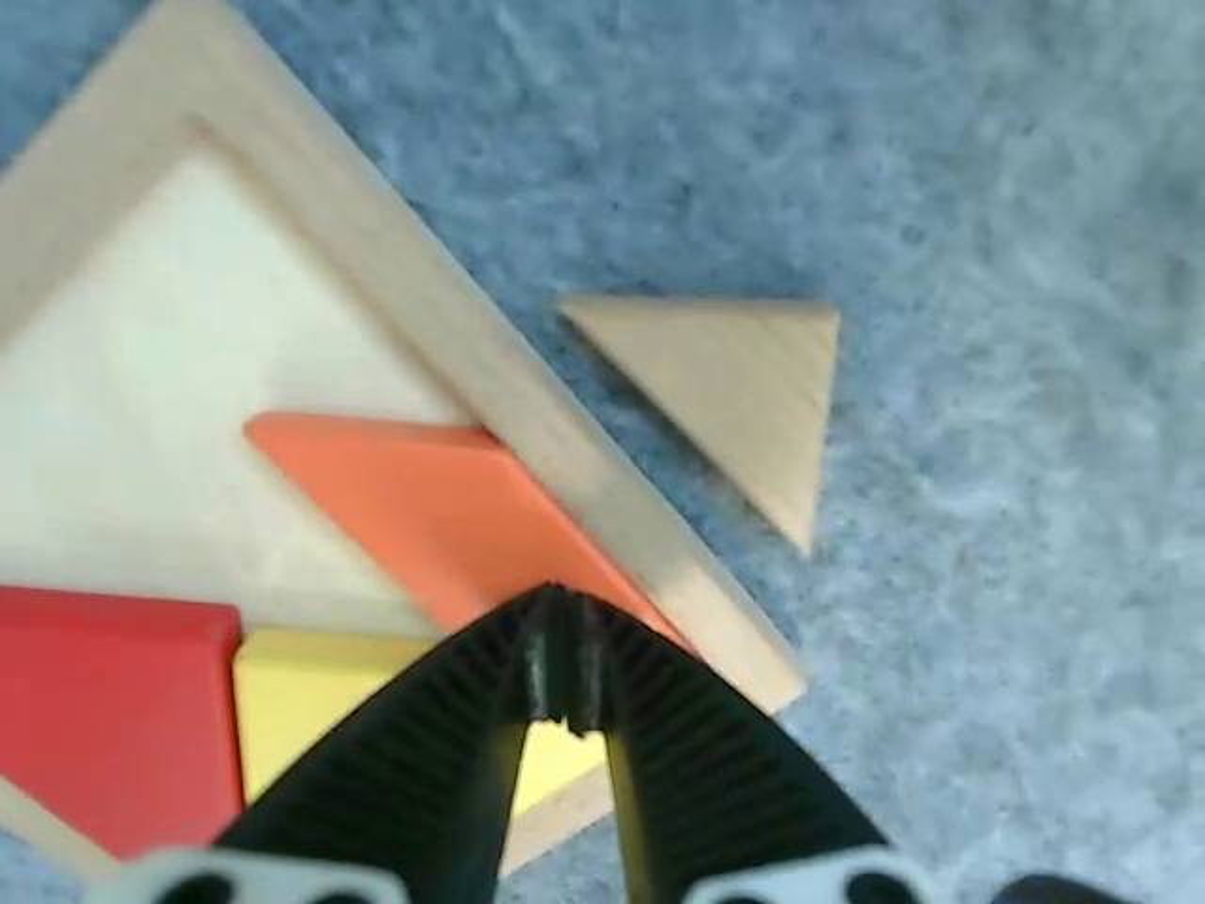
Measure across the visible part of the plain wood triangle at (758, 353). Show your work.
Actual size ≈ 2.2 cm
Opposite edges: (680, 430), (809, 303)
Apparent size = √((809 − 680)² + (430 − 303)²) = 181 px
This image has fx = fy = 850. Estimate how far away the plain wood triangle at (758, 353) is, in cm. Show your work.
Distance from the camera = focal length × actual size / apparent size = 850 × 2.2 / 181 = 10.3 cm
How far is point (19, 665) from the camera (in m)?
0.126
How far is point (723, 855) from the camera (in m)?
0.079
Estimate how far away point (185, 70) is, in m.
0.095
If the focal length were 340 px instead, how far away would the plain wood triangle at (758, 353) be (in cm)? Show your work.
Distance from the camera = focal length × actual size / apparent size = 340 × 2.2 / 181 = 4.1 cm
